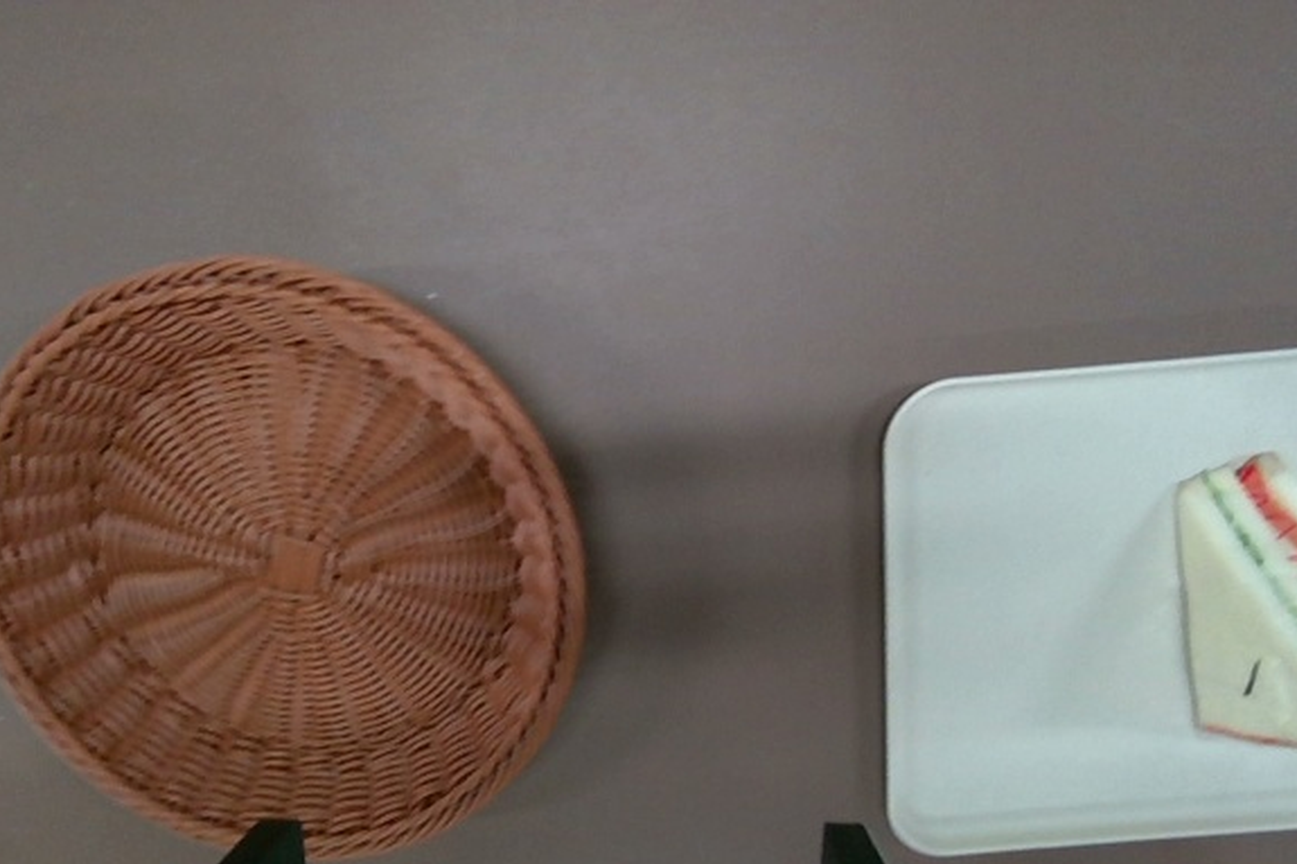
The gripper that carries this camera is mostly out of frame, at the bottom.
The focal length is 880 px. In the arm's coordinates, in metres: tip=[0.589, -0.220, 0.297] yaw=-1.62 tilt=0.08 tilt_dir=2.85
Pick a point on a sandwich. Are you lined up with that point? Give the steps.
Sandwich: pixel (1266, 605)
Spot straight below the gripper: (619, 515)
Error right in the image ≈ 0.335 m
Error up in the image ≈ -0.049 m
Image right, in the arm's axes = (cos(yaw), sin(yaw)) = (cos(-1.62), sin(-1.62)) = (-0.049, -0.999)
Image up, in the arm's axes = (-sin(yaw), cos(yaw)) = (0.999, -0.049)
Move = error right * image right + error up * image up = 0.335 * (-0.049, -0.999) + (-0.049) * (0.999, -0.049) = (-0.065, -0.332) m
New position = tip + move = (0.589, -0.220) + (-0.065, -0.332) = (0.524, -0.552) m
Distance to move = sqrt((-0.065)^2 + (-0.332)^2) = 0.338 m
Lined up (within 0.02 m)? 0.338 >= 0.02, so no
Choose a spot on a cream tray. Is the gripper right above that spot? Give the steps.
Cream tray: pixel (1016, 587)
Spot straight below the gripper: (619, 515)
Error right in the image ≈ 0.207 m
Error up in the image ≈ -0.041 m
Image right, in the arm's axes = (cos(yaw), sin(yaw)) = (cos(-1.62), sin(-1.62)) = (-0.049, -0.999)
Image up, in the arm's axes = (-sin(yaw), cos(yaw)) = (0.999, -0.049)
Move = error right * image right + error up * image up = 0.207 * (-0.049, -0.999) + (-0.041) * (0.999, -0.049) = (-0.051, -0.205) m
New position = tip + move = (0.589, -0.220) + (-0.051, -0.205) = (0.538, -0.425) m
Distance to move = sqrt((-0.051)^2 + (-0.205)^2) = 0.211 m
Lined up (within 0.02 m)? 0.211 >= 0.02, so no
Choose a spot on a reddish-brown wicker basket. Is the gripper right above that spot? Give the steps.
Reddish-brown wicker basket: pixel (267, 562)
Spot straight below the gripper: (619, 515)
Error right in the image ≈ -0.180 m
Error up in the image ≈ -0.021 m
Image right, in the arm's axes = (cos(yaw), sin(yaw)) = (cos(-1.62), sin(-1.62)) = (-0.049, -0.999)
Image up, in the arm's axes = (-sin(yaw), cos(yaw)) = (0.999, -0.049)
Move = error right * image right + error up * image up = -0.180 * (-0.049, -0.999) + (-0.021) * (0.999, -0.049) = (-0.012, 0.181) m
New position = tip + move = (0.589, -0.220) + (-0.012, 0.181) = (0.577, -0.039) m
Distance to move = sqrt((-0.012)^2 + 0.181^2) = 0.181 m
Lined up (within 0.02 m)? 0.181 >= 0.02, so no
